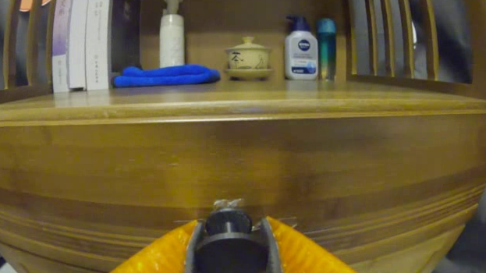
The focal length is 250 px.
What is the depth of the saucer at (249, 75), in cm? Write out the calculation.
Real size ≈ 7.1 cm
Edges: (226, 74), (269, 74)
Size in pixels = 269 − 226 = 43 px
Distance = focal length × real size / size in pixels = 250 × 7.1 / 43 = 41.3 cm
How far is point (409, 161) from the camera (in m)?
0.134
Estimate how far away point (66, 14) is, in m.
0.275
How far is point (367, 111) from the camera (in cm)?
13.1
